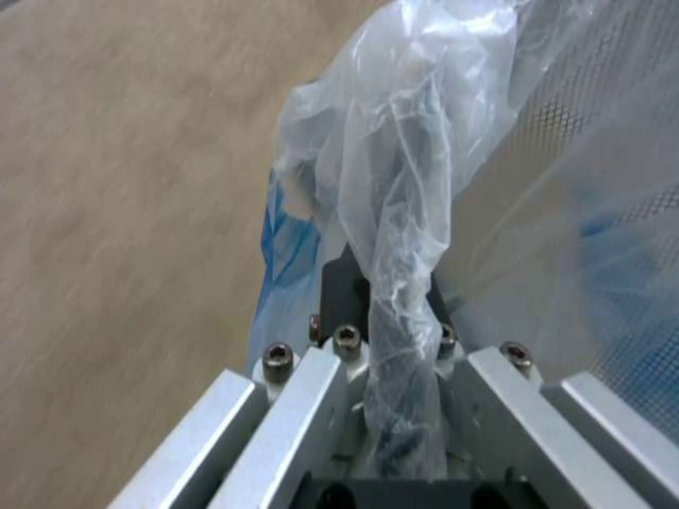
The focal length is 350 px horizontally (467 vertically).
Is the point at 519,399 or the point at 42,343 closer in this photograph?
the point at 519,399

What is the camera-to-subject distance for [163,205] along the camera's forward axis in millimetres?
414

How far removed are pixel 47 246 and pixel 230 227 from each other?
0.195m

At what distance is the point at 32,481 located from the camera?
312 mm

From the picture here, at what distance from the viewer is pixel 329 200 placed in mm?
150

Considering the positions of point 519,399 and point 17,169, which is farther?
point 17,169

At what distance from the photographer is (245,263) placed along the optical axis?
41.3 cm

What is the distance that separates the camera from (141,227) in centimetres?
40.0

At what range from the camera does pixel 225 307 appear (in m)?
0.392

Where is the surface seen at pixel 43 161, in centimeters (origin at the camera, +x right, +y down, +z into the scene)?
(-35.0, -8.4, 39.9)

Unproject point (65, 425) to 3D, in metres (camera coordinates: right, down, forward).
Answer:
(-0.266, 0.124, 0.328)

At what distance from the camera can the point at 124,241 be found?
1.283 ft

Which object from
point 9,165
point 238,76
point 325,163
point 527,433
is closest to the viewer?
point 527,433

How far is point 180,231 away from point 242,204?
0.076m

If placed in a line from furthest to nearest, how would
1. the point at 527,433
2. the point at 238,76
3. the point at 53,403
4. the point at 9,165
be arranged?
the point at 238,76 > the point at 9,165 > the point at 53,403 > the point at 527,433

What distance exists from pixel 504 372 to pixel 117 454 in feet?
1.241

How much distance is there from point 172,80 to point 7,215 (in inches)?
8.82

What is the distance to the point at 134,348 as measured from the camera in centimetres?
35.9

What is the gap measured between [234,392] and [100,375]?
349mm

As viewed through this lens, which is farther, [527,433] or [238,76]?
[238,76]

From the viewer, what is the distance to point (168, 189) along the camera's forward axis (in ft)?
1.382

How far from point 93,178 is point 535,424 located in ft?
1.588

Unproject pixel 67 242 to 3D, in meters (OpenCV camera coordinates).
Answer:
(-0.302, -0.011, 0.377)
